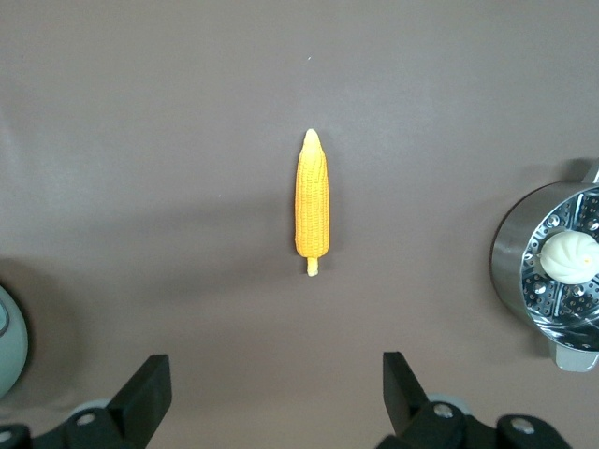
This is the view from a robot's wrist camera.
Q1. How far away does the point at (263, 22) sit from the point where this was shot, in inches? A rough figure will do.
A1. 20 inches.

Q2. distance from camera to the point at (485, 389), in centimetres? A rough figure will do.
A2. 59 centimetres.

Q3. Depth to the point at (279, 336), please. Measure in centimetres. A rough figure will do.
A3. 58 centimetres.

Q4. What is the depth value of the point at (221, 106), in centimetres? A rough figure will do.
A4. 52 centimetres.

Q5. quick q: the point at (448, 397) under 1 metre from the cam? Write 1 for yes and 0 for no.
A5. 1

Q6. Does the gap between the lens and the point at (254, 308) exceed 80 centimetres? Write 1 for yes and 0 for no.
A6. 0

